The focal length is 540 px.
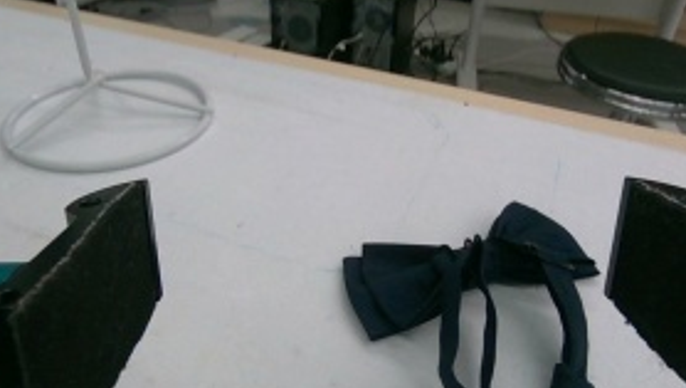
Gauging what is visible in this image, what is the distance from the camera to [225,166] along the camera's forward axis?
32.2cm

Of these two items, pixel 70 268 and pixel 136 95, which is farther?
pixel 136 95

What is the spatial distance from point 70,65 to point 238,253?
0.280 meters

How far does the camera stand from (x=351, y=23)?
1.753 metres

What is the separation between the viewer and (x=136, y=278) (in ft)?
0.290

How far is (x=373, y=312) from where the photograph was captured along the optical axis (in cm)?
22.8

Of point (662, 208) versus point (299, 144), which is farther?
point (299, 144)

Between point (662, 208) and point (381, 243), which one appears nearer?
point (662, 208)

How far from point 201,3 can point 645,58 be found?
2.126 m

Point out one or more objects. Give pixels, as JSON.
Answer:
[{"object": "bow tie", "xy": [477, 302]}]

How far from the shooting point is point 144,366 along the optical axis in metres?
0.208

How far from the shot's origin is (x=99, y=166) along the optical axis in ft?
1.022

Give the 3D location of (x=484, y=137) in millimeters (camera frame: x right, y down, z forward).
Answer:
(94, -38, 358)

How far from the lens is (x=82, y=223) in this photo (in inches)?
3.02

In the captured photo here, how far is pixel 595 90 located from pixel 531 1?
864mm

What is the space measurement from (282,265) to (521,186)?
149 mm

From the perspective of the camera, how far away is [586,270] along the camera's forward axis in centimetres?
25.3

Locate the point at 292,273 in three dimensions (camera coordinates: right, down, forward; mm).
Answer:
(-24, 37, 253)
